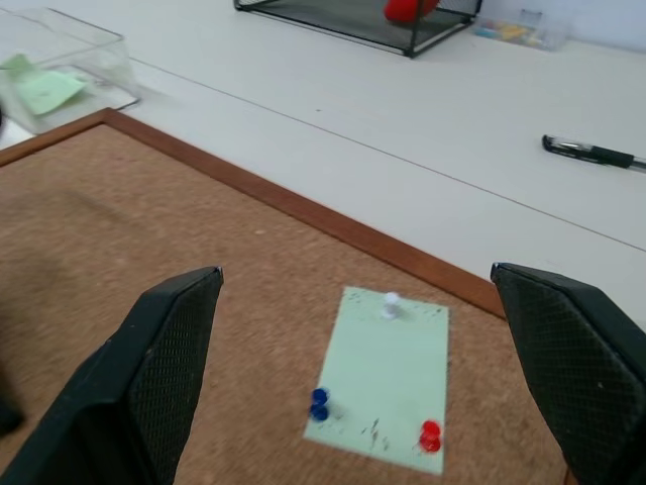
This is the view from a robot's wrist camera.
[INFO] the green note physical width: 5.0 cm
